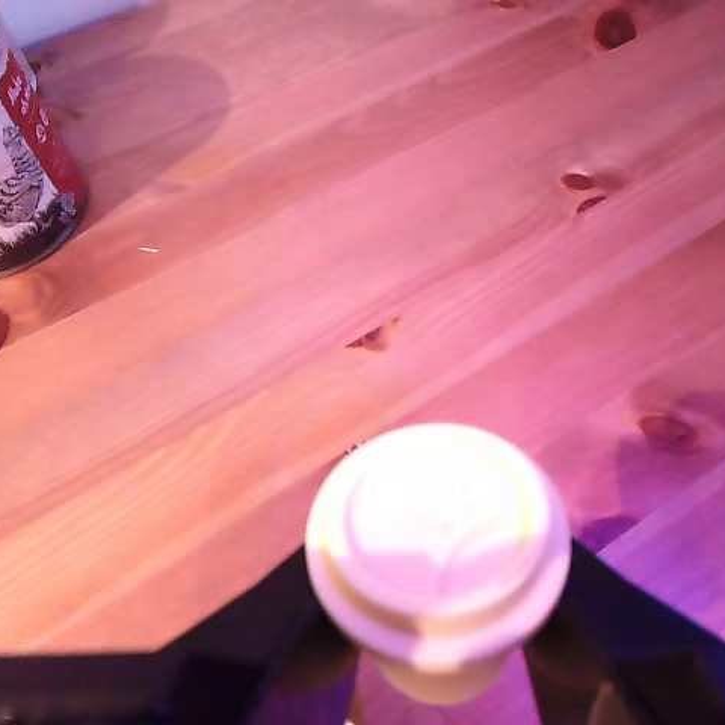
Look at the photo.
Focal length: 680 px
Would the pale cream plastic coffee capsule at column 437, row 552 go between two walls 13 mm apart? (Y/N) N
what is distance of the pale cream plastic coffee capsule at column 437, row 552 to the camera around 82 mm
